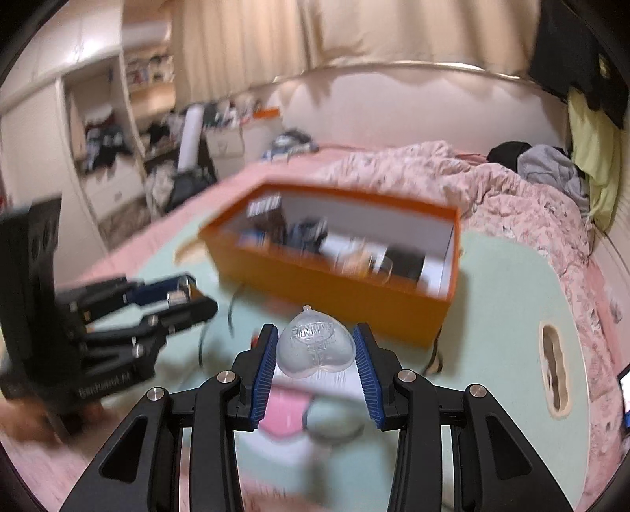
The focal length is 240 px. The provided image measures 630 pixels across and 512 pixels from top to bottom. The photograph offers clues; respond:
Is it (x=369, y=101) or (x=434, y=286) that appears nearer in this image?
(x=434, y=286)

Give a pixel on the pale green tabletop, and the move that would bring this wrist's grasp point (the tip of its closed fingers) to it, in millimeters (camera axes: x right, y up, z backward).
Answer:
(503, 315), offset (183, -10, -51)

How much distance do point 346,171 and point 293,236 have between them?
78.3 centimetres

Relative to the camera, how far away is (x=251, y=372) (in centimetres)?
7.6

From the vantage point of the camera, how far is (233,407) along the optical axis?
0.204 feet

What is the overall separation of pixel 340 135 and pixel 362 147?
0.170 meters

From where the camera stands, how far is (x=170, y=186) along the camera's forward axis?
57.61 inches

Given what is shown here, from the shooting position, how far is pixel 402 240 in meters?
0.262

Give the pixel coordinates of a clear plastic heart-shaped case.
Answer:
(312, 347)

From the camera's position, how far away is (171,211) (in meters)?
1.557

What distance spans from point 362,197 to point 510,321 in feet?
0.670

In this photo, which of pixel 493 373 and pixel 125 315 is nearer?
pixel 493 373

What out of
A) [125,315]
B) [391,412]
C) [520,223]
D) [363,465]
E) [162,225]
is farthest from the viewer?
[162,225]

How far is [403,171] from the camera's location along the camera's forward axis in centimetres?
56.2

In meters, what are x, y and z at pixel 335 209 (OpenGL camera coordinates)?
(0.025, 0.069, -0.282)

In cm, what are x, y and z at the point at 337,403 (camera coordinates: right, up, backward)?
(1.6, -9.6, -15.2)

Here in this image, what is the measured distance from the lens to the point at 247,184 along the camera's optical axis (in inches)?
44.13

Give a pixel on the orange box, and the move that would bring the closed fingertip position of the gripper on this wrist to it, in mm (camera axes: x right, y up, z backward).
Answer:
(335, 291), offset (14, 19, -50)

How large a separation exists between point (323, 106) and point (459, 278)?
1524mm

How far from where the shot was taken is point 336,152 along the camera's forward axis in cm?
137.1
